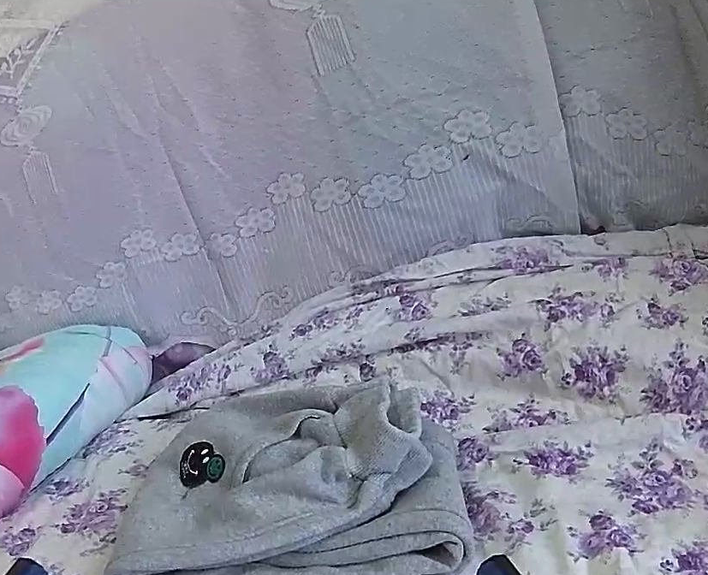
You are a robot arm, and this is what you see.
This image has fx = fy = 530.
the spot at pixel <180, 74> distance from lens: 63 cm
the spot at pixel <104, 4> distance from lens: 63 cm
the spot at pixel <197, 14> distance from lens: 62 cm
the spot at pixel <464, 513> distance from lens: 30 cm
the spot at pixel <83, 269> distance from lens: 68 cm
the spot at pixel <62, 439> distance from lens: 48 cm
